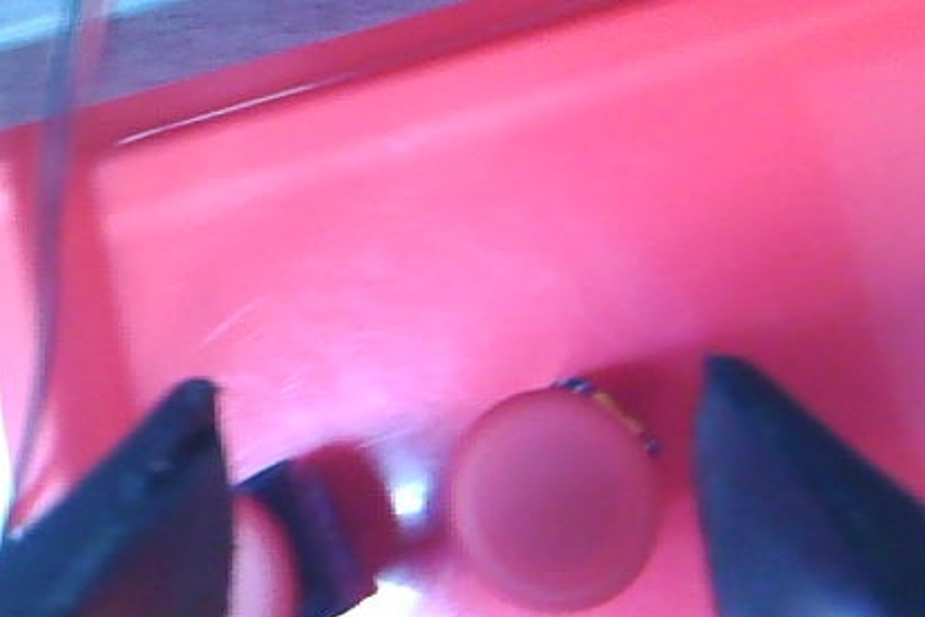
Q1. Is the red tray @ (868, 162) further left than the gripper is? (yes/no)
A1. No

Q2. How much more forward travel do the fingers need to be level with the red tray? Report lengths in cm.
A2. About 16.4 centimeters

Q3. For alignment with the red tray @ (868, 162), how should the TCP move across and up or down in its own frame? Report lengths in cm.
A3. Right by 10.1 centimeters, down by 2.9 centimeters

